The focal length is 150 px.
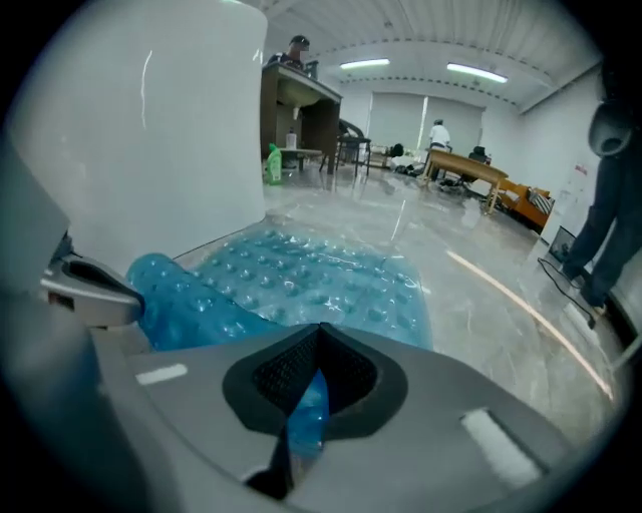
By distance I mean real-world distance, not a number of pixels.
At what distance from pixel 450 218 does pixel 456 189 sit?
1.870m

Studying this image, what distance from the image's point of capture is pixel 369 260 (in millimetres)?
291

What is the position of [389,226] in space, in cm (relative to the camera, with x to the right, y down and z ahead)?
(21.0, -7.0, 44.3)

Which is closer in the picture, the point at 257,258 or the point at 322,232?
the point at 257,258

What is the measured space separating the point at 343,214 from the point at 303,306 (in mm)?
367

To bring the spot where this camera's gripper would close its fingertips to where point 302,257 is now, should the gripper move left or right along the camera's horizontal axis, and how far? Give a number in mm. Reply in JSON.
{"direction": "left", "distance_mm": 30}

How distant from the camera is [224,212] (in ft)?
1.041

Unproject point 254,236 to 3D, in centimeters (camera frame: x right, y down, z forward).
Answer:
(-15.8, -3.0, 33.6)

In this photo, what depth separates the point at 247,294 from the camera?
0.203 m

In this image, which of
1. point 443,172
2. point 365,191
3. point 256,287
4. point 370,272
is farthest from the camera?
point 443,172

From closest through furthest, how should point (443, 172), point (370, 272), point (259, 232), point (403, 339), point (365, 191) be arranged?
point (403, 339), point (370, 272), point (259, 232), point (365, 191), point (443, 172)

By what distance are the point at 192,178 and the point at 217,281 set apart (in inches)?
8.38

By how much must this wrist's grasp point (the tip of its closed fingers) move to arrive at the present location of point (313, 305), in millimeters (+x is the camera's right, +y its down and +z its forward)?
(-4, 23, 92)

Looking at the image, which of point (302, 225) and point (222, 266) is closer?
point (222, 266)

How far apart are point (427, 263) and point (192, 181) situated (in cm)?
53.0

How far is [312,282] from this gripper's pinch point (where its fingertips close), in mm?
127

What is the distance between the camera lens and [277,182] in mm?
842

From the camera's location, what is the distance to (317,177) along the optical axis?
1160mm

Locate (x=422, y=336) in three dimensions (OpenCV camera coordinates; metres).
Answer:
(0.132, 0.113, 0.160)

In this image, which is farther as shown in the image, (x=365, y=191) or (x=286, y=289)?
(x=365, y=191)

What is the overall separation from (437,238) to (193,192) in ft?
2.151

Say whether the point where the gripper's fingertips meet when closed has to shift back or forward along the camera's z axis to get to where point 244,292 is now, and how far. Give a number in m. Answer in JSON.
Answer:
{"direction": "forward", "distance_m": 0.099}

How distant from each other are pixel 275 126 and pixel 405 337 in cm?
105.9

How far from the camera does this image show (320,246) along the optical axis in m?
0.319

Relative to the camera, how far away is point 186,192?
0.232m

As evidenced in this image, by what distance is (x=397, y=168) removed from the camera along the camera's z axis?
11.395ft

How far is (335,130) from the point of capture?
3.821 ft
